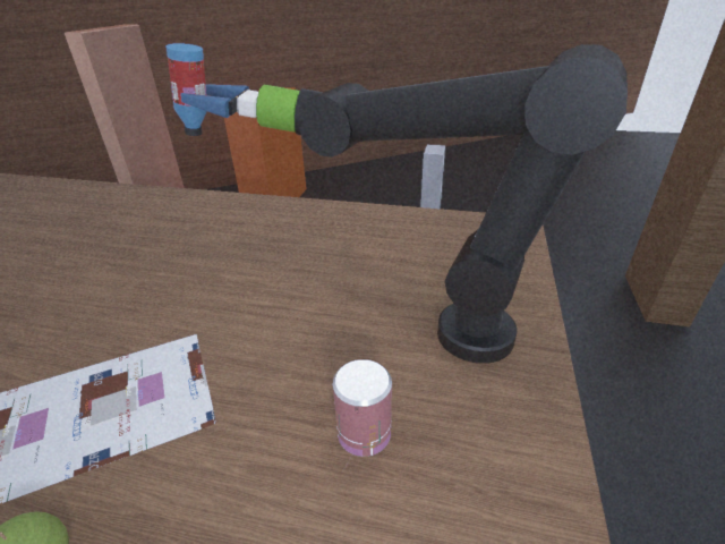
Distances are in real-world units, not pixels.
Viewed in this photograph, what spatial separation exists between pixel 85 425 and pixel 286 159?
7.761ft

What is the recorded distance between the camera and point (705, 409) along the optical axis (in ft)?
4.951

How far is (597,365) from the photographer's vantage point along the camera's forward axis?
169.2 cm

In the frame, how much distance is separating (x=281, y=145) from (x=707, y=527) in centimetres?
258.1

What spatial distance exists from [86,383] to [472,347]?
619mm

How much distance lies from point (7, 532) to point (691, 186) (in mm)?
2099

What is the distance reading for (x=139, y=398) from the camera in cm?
65.8

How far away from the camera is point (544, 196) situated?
0.540m

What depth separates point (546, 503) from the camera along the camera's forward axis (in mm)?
511

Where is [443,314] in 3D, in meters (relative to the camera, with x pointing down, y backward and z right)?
(0.074, -0.750, 0.142)

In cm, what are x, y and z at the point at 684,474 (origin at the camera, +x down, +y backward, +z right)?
(62.1, -131.8, 99.0)

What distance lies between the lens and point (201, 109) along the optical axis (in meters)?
0.753

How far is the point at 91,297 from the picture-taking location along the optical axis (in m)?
0.877

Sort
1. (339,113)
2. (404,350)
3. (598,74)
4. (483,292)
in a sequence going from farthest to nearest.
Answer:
(404,350)
(339,113)
(483,292)
(598,74)

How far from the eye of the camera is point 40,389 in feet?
2.225

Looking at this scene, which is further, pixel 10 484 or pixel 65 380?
pixel 65 380

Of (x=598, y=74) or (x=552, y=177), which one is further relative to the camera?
(x=552, y=177)
